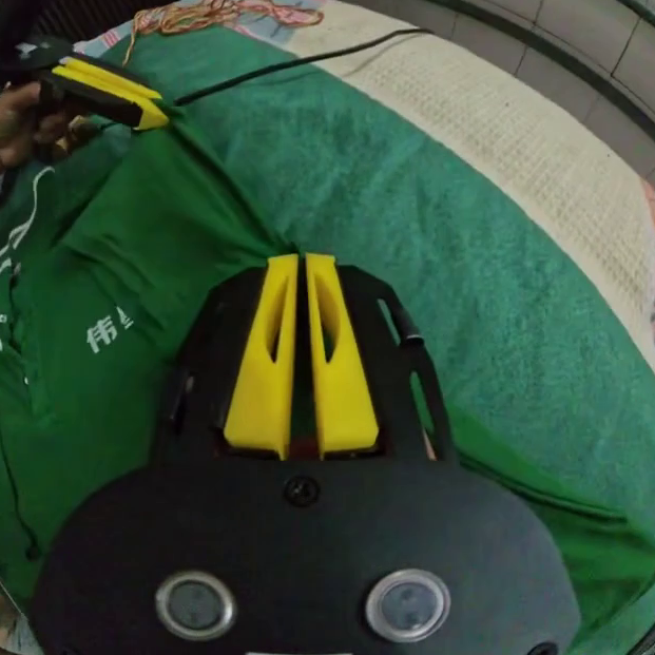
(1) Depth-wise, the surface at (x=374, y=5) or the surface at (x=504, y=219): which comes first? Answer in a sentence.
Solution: Of the surface at (x=504, y=219) and the surface at (x=374, y=5), the one nearer the lens is the surface at (x=504, y=219).
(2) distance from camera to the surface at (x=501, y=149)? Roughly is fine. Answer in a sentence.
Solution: Relative to the camera, the surface at (x=501, y=149) sits at a depth of 13 inches.
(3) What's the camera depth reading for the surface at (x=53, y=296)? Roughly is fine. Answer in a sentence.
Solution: The surface at (x=53, y=296) is at a depth of 11 inches.
